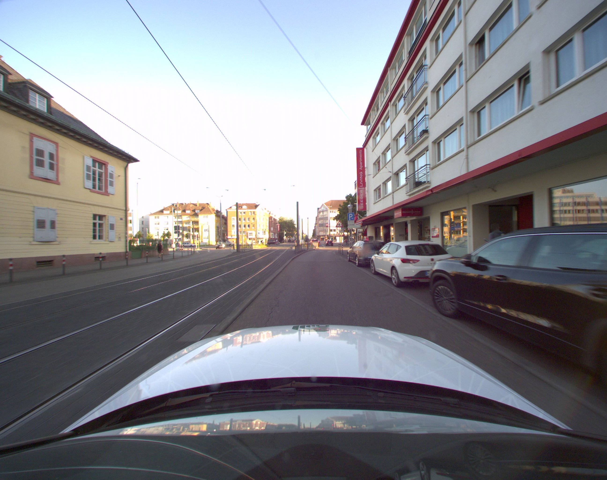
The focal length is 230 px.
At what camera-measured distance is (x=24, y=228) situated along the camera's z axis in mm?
12856

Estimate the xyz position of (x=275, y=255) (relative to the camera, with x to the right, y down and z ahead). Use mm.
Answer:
(-3216, 1608, 22456)

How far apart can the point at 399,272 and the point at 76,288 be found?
1110 cm

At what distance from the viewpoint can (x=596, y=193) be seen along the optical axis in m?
6.97

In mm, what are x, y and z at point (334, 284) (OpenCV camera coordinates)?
(911, 1563, 7846)

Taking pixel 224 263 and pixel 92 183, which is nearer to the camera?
pixel 224 263

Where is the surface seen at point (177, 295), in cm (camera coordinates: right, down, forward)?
(-359, 155, 627)

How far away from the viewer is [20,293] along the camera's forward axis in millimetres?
7562

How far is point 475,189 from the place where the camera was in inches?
361

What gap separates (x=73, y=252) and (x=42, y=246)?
1808mm

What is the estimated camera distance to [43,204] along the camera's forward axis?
1378 cm

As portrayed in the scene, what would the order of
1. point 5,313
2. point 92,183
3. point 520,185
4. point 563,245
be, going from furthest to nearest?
point 92,183 → point 520,185 → point 5,313 → point 563,245

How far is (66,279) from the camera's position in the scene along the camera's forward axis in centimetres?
1030

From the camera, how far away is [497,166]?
6.30 meters

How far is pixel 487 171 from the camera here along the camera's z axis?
668 cm

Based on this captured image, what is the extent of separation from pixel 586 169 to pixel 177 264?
19700mm

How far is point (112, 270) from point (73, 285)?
5.49 m

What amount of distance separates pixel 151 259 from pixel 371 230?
2220 centimetres

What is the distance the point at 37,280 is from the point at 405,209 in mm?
18342

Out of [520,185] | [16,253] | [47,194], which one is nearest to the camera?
[520,185]

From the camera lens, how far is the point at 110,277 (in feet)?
34.7

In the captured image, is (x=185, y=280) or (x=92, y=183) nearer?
(x=185, y=280)

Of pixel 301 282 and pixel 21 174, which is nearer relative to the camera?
pixel 301 282
